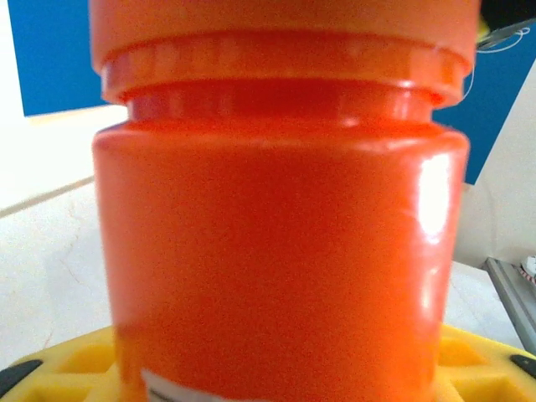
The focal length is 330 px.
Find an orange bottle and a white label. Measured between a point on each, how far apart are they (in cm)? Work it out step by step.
Orange bottle: pixel (278, 177), depth ≈ 4.4 cm
White label: pixel (162, 389), depth ≈ 5.4 cm
Offset in the image plane ≈ 3.9 cm
Depth offset = 5.4 - 4.4 = 1.0 cm
Straight-line distance = √(offset in the image plane² + depth offset²) = √(3.9² + 1.0²) = 4.0 cm
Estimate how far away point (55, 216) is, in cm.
47.9
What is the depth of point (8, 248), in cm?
40.1
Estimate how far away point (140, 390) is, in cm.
5.6
